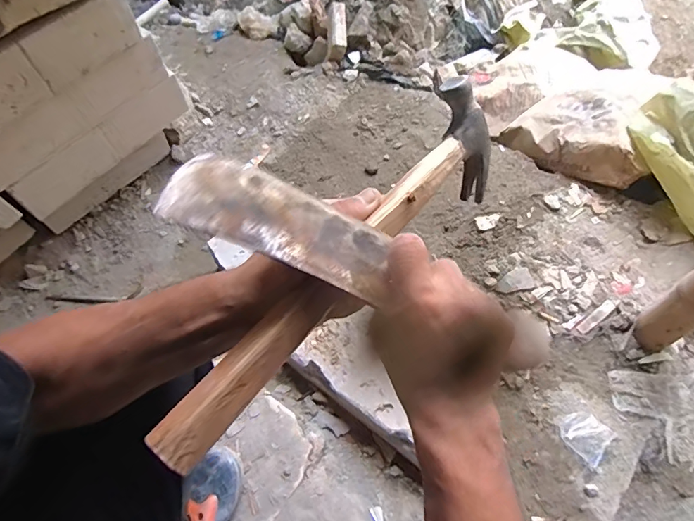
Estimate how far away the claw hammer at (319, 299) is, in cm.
32.1
